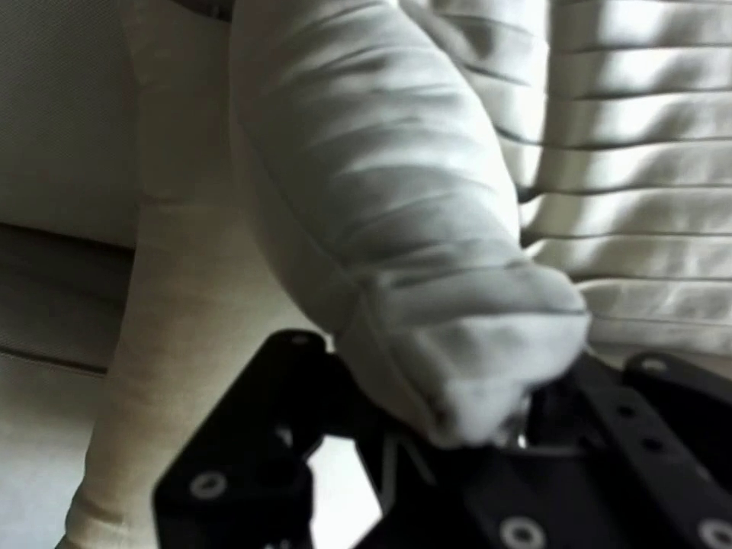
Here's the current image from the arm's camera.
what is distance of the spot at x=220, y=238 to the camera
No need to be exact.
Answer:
about 223 millimeters
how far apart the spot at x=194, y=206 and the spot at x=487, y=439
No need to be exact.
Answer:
about 171 millimeters
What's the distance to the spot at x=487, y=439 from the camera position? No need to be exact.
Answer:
about 90 millimeters
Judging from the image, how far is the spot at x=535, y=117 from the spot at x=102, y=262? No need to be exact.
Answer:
about 271 millimeters
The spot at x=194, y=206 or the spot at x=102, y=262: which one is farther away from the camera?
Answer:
the spot at x=102, y=262
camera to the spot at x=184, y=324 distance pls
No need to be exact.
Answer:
about 227 millimeters
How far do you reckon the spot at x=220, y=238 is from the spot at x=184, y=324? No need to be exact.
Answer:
about 38 millimeters
